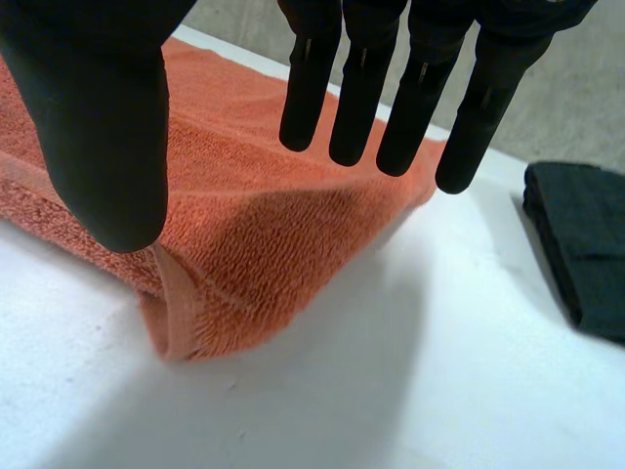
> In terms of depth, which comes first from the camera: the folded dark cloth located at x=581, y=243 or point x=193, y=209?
It's point x=193, y=209.
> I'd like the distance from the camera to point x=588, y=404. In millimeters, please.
Depth: 166 mm.
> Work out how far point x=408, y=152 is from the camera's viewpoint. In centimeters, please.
Estimated at 15.9 cm.
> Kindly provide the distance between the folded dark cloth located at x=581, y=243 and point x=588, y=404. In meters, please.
Best guess: 0.109 m.
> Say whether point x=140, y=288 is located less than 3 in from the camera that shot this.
no
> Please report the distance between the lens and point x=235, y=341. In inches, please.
Somewhere near 5.3 in.
